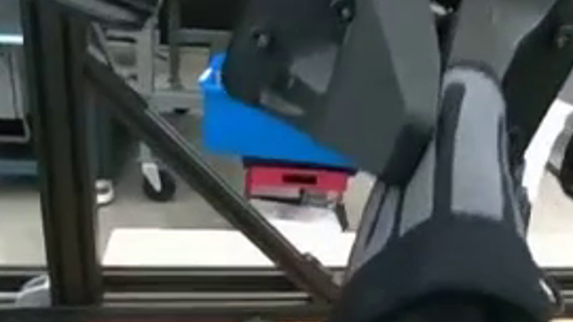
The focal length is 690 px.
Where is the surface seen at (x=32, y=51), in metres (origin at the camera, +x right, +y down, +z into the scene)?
(-0.179, -0.076, 0.526)

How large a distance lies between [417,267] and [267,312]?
542 millimetres

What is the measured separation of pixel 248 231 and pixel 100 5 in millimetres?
429

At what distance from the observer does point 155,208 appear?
2456mm

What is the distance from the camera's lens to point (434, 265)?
0.091 meters

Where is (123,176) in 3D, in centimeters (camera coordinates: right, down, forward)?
(-59.5, 6.6, 264.2)

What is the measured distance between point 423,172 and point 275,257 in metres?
0.499

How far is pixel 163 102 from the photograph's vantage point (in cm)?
250.3

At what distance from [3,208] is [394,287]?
2515mm

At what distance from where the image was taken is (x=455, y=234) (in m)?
0.096

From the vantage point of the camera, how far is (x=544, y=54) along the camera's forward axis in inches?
6.02

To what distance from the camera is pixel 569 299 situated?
2.105 ft

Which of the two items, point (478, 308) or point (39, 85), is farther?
point (39, 85)

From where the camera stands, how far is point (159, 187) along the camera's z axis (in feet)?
8.282

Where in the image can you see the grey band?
(457,140)

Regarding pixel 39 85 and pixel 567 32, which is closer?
pixel 567 32

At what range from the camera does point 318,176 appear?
2.201 meters
